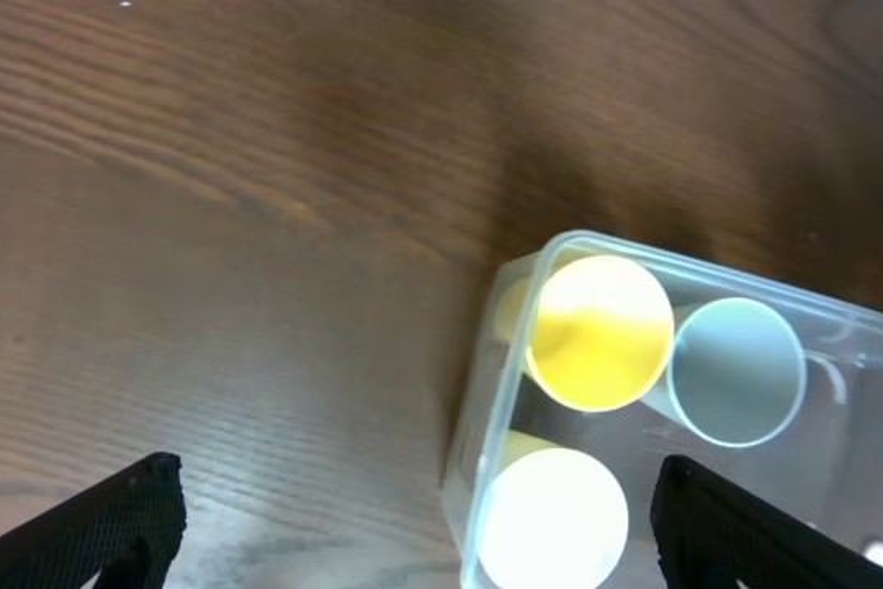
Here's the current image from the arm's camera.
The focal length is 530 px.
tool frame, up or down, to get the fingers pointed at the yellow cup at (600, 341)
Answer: Down
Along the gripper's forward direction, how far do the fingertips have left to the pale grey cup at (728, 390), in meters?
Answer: 0.182 m
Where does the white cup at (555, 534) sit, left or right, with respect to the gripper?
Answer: Right
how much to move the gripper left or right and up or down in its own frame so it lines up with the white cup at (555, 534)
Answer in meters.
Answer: Right by 0.070 m, down by 0.143 m
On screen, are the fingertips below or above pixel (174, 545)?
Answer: Above
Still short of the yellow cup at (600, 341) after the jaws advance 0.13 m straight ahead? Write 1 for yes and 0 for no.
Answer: 1
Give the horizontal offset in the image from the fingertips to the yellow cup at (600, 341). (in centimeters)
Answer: Right by 11.1 cm
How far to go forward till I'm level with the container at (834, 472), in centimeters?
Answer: 22.1 cm
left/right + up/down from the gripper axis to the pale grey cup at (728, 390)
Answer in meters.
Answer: Right by 0.185 m, down by 0.113 m
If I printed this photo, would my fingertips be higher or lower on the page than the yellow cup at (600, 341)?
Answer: Lower
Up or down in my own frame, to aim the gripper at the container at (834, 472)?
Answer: Down
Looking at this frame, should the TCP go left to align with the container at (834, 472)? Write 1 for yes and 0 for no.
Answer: 0
